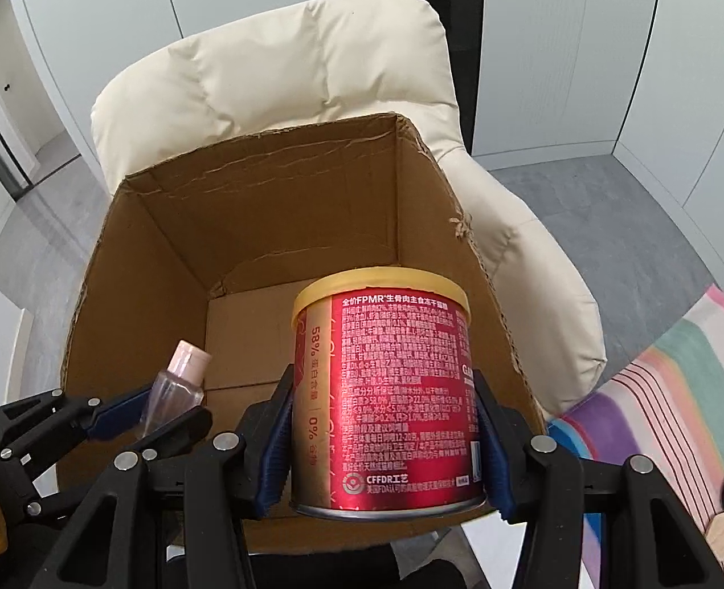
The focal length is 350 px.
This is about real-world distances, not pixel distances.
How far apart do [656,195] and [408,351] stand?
5.017 feet

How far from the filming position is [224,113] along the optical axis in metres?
0.406

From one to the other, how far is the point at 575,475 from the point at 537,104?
122.9 cm

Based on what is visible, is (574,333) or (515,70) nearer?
(574,333)

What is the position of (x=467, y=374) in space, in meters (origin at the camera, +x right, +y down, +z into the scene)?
(0.028, 0.022, 0.090)

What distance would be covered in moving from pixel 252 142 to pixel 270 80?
189 mm

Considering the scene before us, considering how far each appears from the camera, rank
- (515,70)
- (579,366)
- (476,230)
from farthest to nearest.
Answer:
(515,70), (476,230), (579,366)

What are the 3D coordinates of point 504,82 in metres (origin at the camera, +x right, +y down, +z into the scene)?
(0.427, -0.642, 0.858)

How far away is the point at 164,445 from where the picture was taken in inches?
5.15

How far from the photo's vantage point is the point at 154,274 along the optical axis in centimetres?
31.3

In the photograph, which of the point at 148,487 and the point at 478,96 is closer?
the point at 148,487

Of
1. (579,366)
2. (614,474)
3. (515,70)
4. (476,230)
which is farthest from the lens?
(515,70)

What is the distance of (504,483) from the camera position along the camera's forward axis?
0.219ft

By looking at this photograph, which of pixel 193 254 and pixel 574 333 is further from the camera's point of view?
pixel 193 254

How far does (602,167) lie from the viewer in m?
1.129

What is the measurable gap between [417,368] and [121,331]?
10.66 inches

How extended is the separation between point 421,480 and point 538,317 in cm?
29.0

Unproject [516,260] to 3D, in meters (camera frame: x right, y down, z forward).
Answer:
(0.155, -0.034, 0.328)

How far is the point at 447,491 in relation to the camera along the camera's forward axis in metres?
0.070

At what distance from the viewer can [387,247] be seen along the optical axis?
429 mm

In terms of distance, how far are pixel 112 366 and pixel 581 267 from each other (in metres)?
1.100

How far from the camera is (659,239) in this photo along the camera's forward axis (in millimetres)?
910

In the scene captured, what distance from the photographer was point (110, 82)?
32.7 cm
